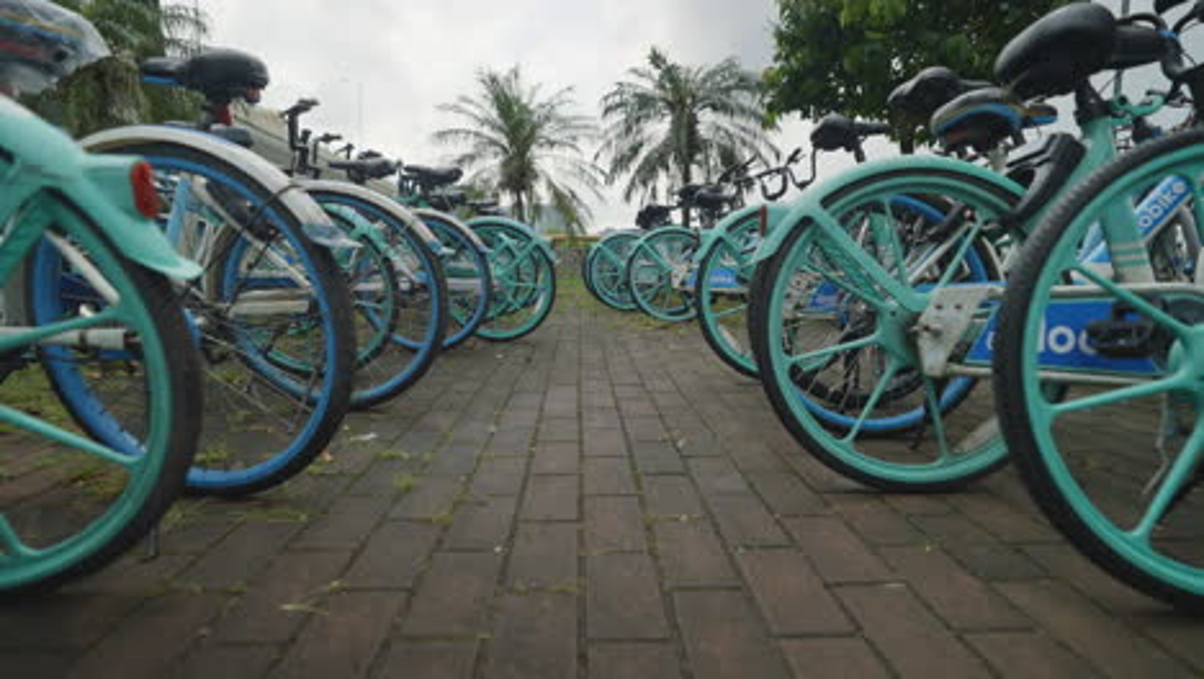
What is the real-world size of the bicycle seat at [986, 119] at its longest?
around 0.22 m

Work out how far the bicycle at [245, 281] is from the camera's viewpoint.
around 1.27 m

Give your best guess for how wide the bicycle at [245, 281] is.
around 0.61 m

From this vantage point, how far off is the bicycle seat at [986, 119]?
around 1.25 m

